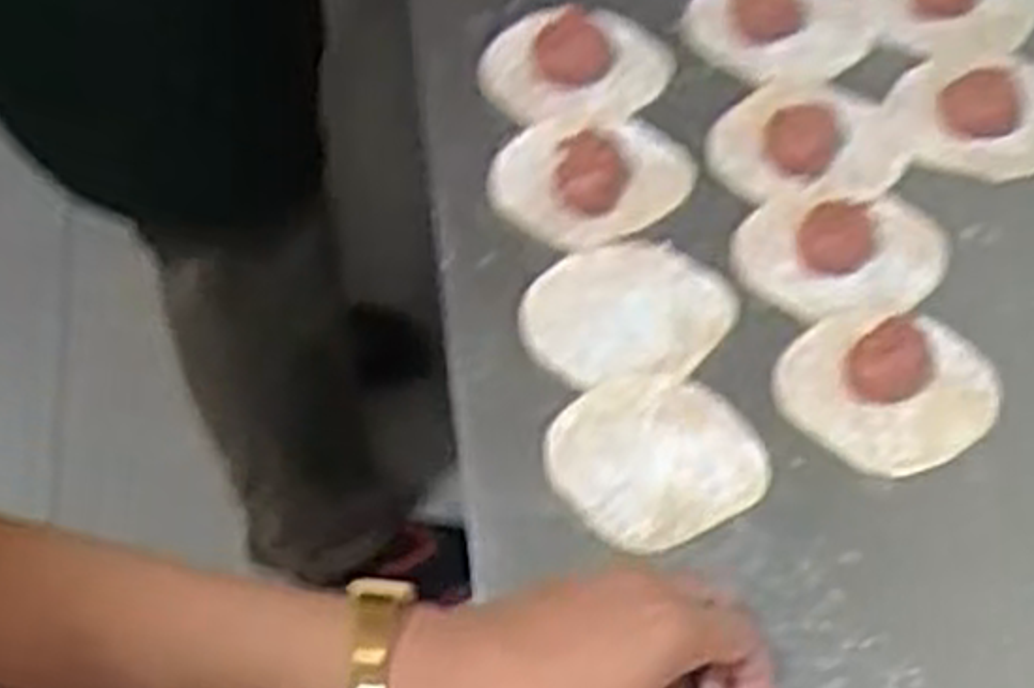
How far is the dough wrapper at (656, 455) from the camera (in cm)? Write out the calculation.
Opposite edges: (543, 465), (771, 465)
Actual span ≈ 9.3 cm
Span in pixels = 771 - 543 = 228 px
Focal length ≈ 1470 px
Distance from the camera = focal length × actual span / span in pixels = 1470 × 9.3 / 228 = 60.0 cm
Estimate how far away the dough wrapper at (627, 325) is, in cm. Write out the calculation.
Opposite edges: (519, 329), (738, 299)
Actual span ≈ 9.6 cm
Span in pixels = √((738 - 519)² + (329 - 299)²) = 221 px
Distance from the camera = focal length × actual span / span in pixels = 1470 × 9.6 / 221 = 63.9 cm
